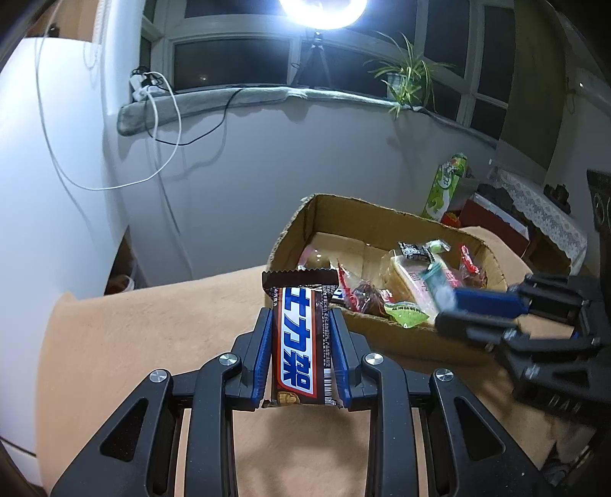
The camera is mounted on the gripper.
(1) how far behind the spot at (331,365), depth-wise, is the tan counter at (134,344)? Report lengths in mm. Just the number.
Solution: 80
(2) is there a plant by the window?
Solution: Yes, a green leafy one
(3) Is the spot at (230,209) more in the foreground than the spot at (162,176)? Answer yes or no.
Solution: no
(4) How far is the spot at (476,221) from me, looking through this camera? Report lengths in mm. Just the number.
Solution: 696
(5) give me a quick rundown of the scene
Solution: A black gripper with blue pads is in front of a tan-covered table, holding a packaged snack bar near an open cardboard box of assorted wrapped items. Behind the table are a pale wall and dark windows, with a bright ring light and a potted plant on the sill. Another dark robotic arm or gripper comes in from the right.
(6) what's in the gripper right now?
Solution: A brown-wrapped candy bar
